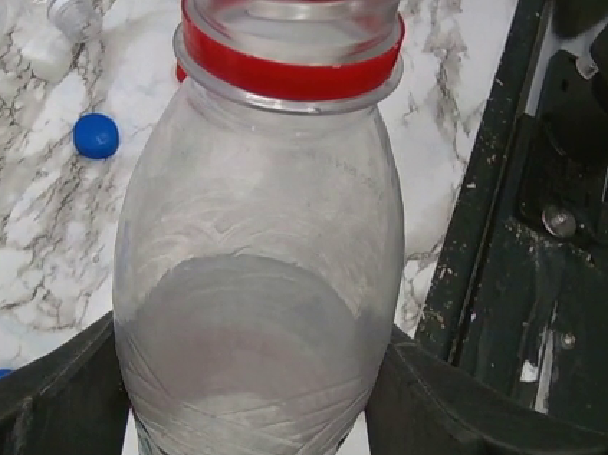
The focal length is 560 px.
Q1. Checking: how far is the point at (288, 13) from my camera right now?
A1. approx. 7.8 centimeters

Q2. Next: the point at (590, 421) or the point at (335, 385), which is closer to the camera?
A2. the point at (335, 385)

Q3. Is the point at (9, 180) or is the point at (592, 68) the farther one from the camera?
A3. the point at (592, 68)

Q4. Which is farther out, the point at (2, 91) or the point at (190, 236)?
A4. the point at (2, 91)

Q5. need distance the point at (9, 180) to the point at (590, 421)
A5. approx. 43.1 centimeters

